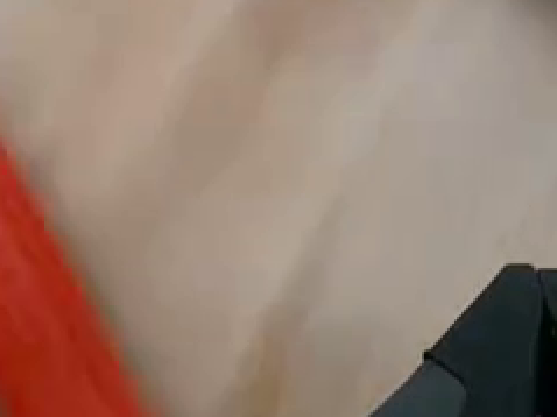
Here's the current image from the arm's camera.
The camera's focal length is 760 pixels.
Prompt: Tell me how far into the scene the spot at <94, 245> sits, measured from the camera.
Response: Estimated at 175 millimeters.

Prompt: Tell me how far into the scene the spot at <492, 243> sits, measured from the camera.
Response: Estimated at 177 millimeters.

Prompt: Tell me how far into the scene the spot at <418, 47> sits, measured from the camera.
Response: Estimated at 186 millimeters.

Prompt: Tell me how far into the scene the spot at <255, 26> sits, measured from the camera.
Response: Estimated at 185 millimeters.

